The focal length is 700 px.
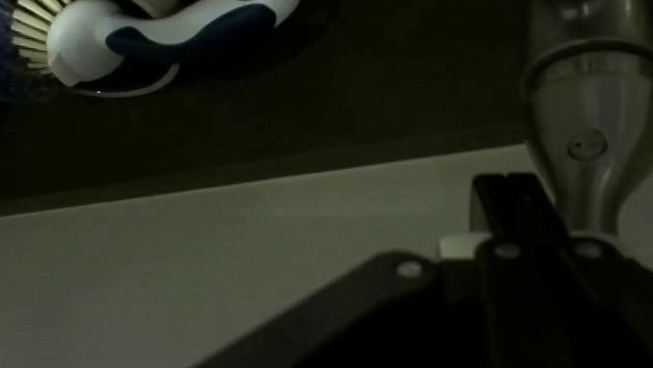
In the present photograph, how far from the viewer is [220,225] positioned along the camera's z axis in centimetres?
41.8

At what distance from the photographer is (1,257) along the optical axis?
1.636ft

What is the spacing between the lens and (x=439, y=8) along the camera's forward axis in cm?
38.0

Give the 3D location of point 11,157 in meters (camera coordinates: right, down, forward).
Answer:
(-0.217, -0.019, 0.508)

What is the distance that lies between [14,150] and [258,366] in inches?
18.10

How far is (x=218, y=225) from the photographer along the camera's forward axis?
41.8 centimetres

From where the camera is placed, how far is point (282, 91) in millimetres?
415

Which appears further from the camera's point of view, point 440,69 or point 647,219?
point 440,69

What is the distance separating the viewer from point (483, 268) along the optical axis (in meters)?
0.122

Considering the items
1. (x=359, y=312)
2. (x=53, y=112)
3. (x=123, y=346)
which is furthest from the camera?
(x=53, y=112)

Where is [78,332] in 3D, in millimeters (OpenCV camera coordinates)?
(-146, 87, 435)

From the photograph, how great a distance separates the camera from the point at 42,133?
1.640 ft

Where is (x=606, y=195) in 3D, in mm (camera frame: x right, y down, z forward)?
(78, 3, 191)

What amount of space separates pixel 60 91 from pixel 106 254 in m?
0.105

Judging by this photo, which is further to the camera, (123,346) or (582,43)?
(123,346)

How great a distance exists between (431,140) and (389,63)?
0.177ft

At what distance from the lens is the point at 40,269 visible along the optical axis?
1.557 ft

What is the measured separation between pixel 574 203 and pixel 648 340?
10.4cm

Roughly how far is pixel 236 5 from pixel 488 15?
13.3 cm

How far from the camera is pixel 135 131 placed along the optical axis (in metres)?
0.461

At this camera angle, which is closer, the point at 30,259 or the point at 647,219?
the point at 647,219

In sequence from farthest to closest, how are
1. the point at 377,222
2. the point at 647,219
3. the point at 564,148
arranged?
the point at 377,222
the point at 647,219
the point at 564,148

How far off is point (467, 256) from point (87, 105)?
1.326 ft
